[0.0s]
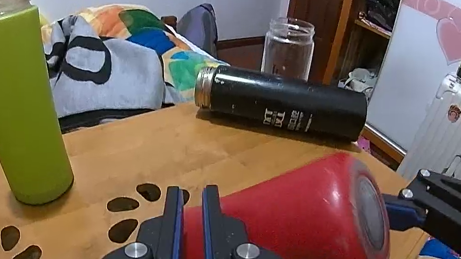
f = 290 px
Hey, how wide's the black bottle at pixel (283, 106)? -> 2.4 inches
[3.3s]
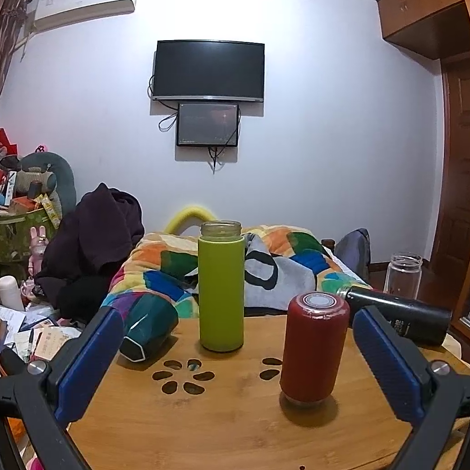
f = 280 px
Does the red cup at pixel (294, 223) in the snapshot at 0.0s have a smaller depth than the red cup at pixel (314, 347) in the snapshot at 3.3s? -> yes
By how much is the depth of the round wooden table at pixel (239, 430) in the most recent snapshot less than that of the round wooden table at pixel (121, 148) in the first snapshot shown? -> 3.0 inches
